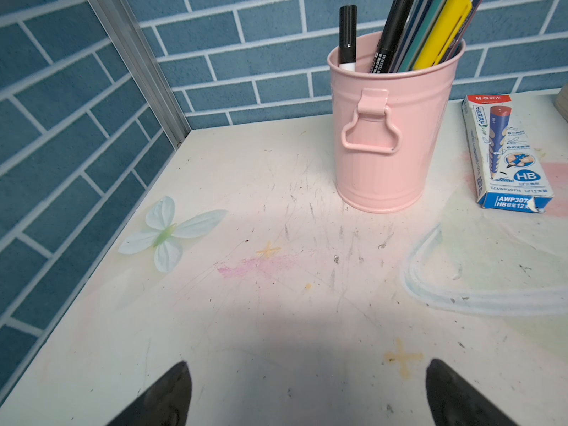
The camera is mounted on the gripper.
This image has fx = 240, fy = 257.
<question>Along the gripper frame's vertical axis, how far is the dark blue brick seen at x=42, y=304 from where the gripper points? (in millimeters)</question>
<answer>98mm down</answer>
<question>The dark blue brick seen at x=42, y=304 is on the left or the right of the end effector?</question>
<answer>Left</answer>
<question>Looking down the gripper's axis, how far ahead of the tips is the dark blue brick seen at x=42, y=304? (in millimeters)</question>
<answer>135mm</answer>
